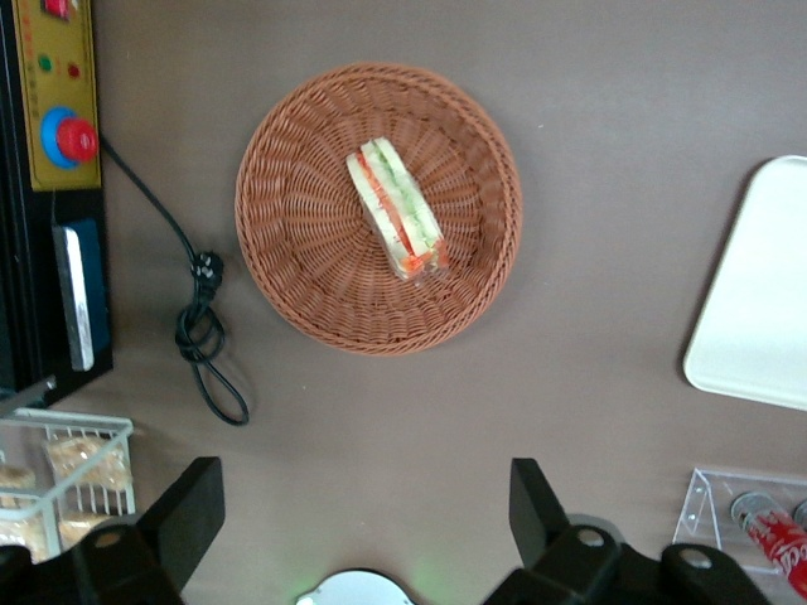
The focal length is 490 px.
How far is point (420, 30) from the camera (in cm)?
49.2
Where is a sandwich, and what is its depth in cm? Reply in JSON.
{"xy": [396, 208], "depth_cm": 45.0}
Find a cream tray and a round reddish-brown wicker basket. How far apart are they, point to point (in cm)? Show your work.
Cream tray: at (757, 303), depth ≈ 53.7 cm
Round reddish-brown wicker basket: at (303, 251), depth ≈ 55.4 cm
Gap in the image plane ≈ 50.8 cm
Depth gap = 55.4 - 53.7 = 1.7 cm
Distance = sqrt(gap in the image plane^2 + depth gap^2) = sqrt(50.8^2 + 1.7^2) = 50.8 cm
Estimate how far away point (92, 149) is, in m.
0.502
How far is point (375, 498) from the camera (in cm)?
65.6
